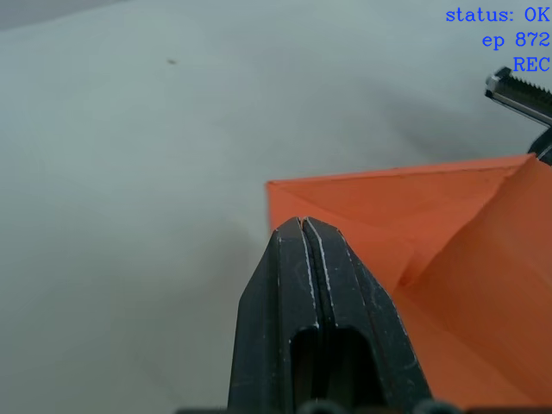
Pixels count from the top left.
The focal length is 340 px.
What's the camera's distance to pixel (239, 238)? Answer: About 13.7 centimeters
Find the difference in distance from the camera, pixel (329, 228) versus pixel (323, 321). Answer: About 2.3 centimeters
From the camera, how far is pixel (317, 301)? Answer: About 6.3 centimeters
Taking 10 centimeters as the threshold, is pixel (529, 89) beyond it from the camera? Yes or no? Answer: Yes
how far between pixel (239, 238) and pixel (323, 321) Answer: About 8.1 centimeters
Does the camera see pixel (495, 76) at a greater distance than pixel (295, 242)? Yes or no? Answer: Yes
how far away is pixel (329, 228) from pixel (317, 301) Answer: About 2.4 centimeters
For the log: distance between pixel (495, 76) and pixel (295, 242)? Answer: About 16.7 centimeters
